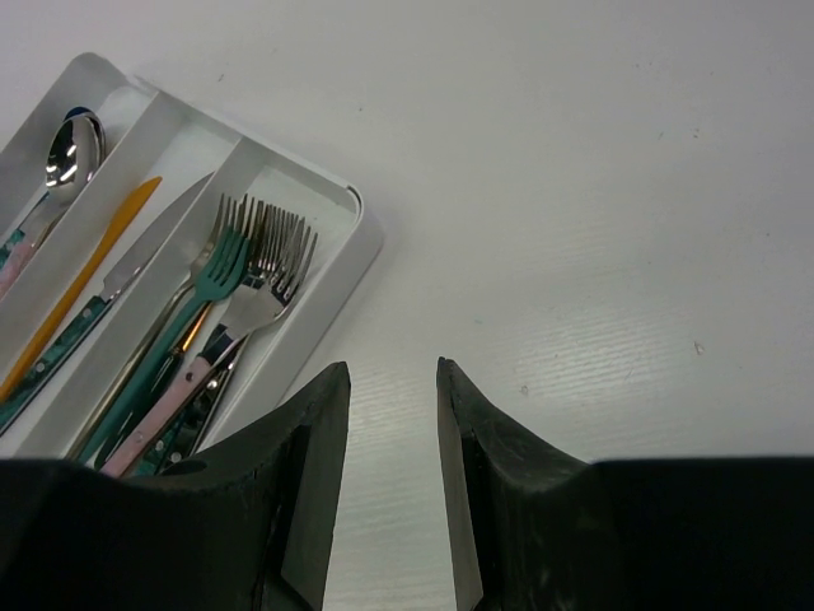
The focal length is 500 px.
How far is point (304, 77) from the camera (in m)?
0.351
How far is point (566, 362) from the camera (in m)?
0.270
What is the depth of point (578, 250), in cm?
28.3
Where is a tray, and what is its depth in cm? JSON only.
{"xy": [159, 136], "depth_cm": 34.9}
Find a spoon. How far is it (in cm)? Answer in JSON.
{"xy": [74, 158], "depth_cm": 34.2}
